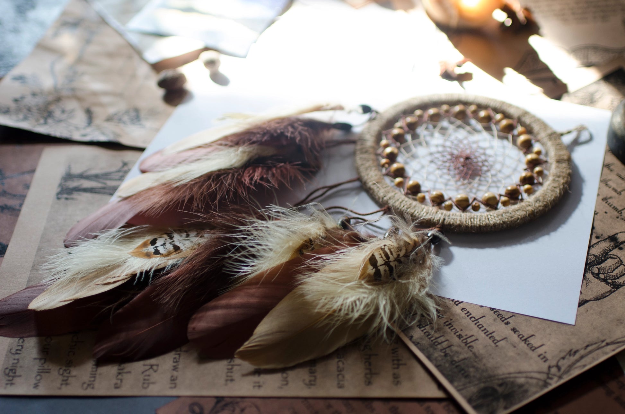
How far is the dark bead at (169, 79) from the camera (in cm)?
46.7
